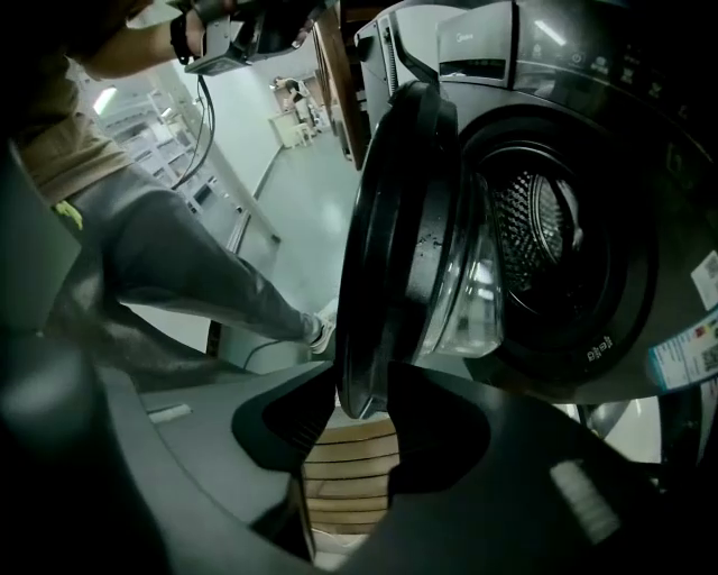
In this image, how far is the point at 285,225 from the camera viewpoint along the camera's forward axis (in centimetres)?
126.6

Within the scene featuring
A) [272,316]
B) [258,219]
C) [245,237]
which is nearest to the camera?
[272,316]

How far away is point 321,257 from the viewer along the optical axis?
989 mm

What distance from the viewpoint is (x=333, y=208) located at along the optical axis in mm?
1238

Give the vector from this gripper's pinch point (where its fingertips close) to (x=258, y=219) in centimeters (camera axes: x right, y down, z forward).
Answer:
(-67.5, -45.5, 89.3)

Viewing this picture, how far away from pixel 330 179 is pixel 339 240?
94.2cm

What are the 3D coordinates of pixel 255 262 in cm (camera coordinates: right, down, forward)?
(-76.1, -12.5, 110.6)

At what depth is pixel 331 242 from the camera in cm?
104.1

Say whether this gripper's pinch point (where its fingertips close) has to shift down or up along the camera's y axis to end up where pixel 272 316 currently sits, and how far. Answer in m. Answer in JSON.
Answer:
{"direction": "down", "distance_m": 0.048}

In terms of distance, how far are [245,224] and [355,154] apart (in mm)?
1213

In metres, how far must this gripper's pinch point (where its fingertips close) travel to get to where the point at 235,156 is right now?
2.406

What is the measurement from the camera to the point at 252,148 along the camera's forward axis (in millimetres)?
1775

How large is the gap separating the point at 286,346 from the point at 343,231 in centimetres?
75.0

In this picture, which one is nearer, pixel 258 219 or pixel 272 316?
pixel 272 316

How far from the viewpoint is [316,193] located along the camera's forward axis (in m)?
1.431

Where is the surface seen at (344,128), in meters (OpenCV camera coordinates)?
(-0.137, -1.361, 1.220)

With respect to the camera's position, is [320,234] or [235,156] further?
[235,156]

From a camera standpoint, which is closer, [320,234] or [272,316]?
[272,316]

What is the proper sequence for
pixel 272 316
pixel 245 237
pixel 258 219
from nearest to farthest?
pixel 272 316
pixel 258 219
pixel 245 237

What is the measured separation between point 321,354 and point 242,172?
2.135 m

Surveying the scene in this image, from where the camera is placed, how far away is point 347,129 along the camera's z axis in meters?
1.204

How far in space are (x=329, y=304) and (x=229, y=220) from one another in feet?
5.640

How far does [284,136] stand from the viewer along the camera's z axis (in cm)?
267.4

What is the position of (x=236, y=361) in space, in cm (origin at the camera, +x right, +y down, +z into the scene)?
(-66.9, 44.0, 73.8)

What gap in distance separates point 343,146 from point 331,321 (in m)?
1.872

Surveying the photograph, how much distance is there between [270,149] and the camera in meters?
2.284
